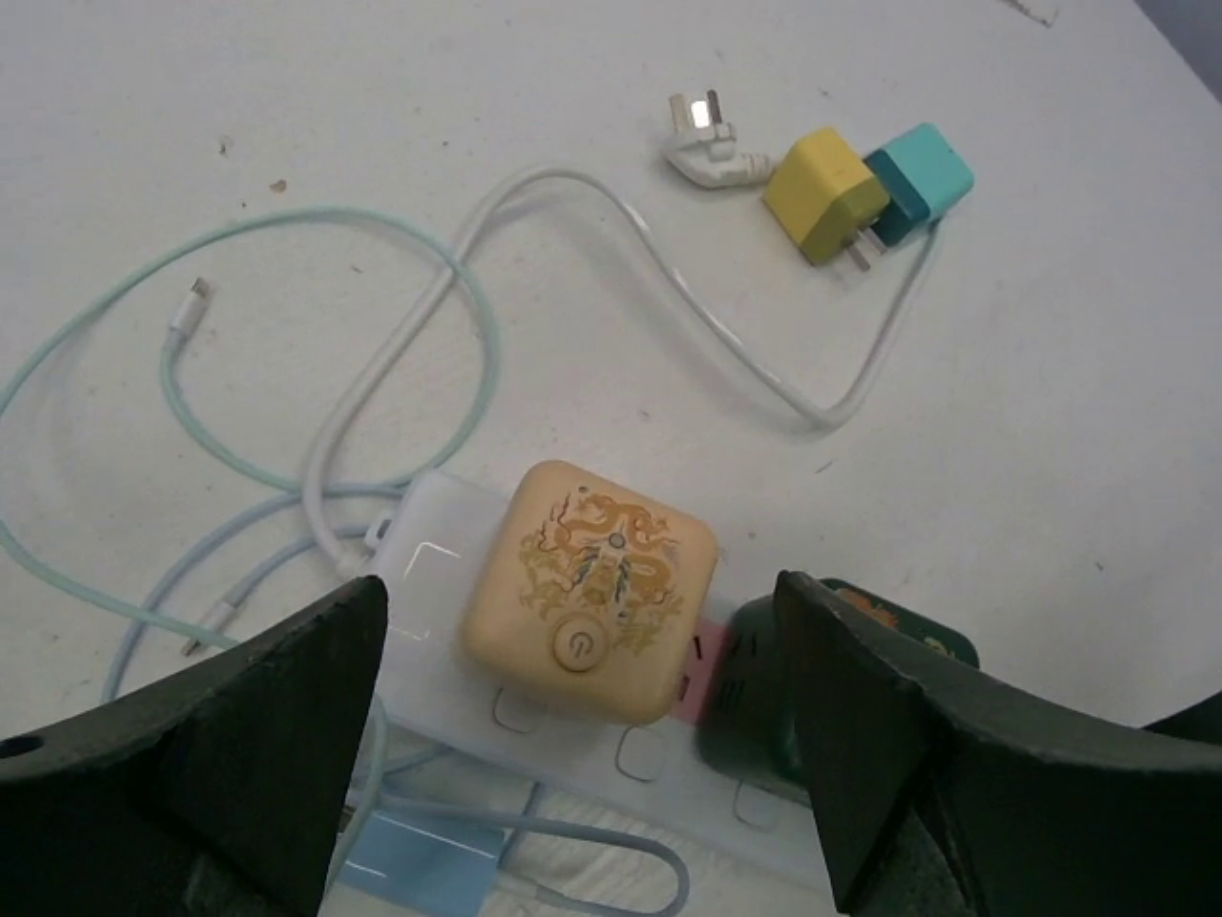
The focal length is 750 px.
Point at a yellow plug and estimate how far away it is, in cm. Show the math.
Position in the image: (825, 195)
Opposite edges: (786, 153), (856, 234)
Span in the image = √((856 − 786)² + (234 − 153)²) = 107 px
Physical span ≈ 4.6 cm
Distance from the camera = focal length × physical span / span in the image = 750 × 4.6 / 107 = 32.2 cm
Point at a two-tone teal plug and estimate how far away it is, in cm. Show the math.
Position in the image: (919, 167)
Opposite edges: (886, 146), (933, 220)
Span in the image = √((933 − 886)² + (220 − 146)²) = 88 px
Physical span ≈ 4.0 cm
Distance from the camera = focal length × physical span / span in the image = 750 × 4.0 / 88 = 34.1 cm
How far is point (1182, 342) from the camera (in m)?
0.400
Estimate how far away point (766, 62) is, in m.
0.376
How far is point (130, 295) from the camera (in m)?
0.265
